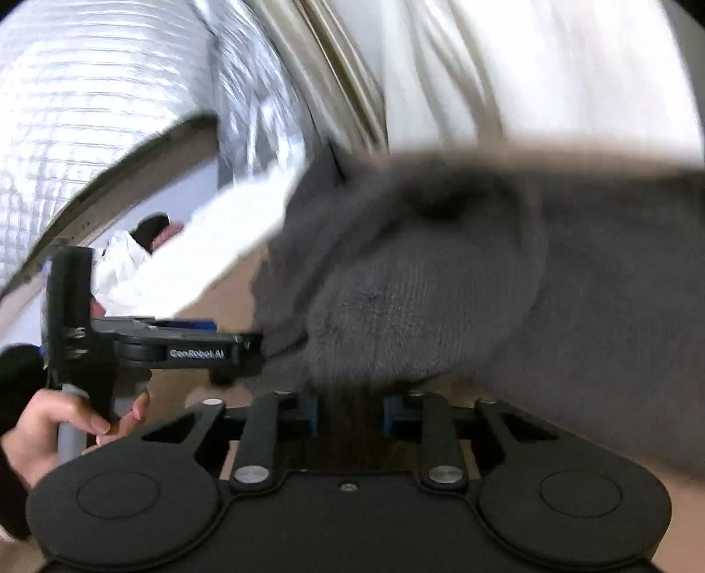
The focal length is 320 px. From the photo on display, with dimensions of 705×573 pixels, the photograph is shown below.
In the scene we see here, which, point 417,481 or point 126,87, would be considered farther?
point 126,87

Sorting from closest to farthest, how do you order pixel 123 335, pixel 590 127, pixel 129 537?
pixel 129 537, pixel 123 335, pixel 590 127

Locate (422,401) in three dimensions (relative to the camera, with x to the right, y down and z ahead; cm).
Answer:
(2.3, 2.9, 9.4)

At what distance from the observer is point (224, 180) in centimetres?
106.0

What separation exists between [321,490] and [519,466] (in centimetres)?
4.0

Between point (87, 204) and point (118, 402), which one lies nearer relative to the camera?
point (118, 402)

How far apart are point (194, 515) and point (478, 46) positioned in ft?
2.574

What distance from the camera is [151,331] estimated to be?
188mm

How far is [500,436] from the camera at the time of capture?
0.068 meters

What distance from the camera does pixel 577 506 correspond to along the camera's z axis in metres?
0.040

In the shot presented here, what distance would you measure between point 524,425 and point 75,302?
10.43 inches

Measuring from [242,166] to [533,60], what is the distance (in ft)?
3.236

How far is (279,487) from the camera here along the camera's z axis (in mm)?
54

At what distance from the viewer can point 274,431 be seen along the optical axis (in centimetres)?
7.4

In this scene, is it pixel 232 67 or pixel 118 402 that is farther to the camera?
pixel 232 67

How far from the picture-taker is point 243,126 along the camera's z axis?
1028 millimetres

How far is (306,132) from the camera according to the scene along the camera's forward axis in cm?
112.1

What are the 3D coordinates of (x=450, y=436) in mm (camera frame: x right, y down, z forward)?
(25, 31, 71)

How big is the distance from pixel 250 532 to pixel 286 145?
1.266m

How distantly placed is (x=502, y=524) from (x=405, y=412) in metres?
0.054

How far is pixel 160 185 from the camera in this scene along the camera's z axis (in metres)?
0.958

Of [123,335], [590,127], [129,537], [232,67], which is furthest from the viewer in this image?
[232,67]

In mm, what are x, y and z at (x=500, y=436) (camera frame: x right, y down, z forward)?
(37, 31, 68)
